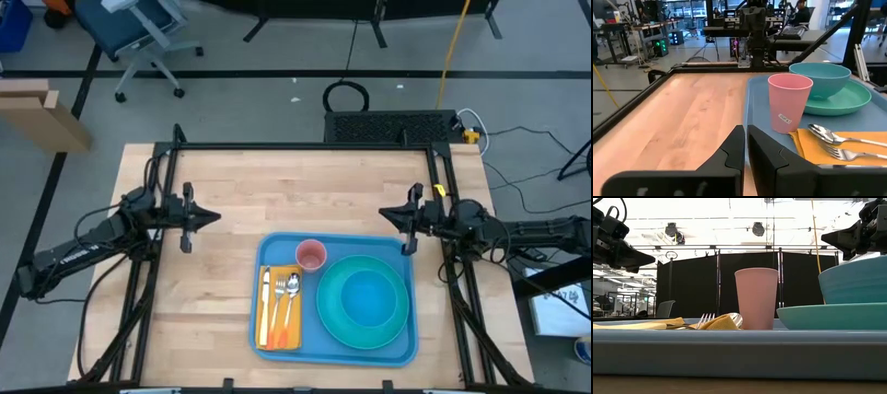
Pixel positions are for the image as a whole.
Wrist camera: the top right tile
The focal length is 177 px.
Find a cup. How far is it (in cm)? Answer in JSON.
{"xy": [788, 102], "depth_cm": 32.5}
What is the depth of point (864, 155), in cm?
29.4
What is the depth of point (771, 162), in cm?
6.3
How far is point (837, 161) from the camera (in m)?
0.287
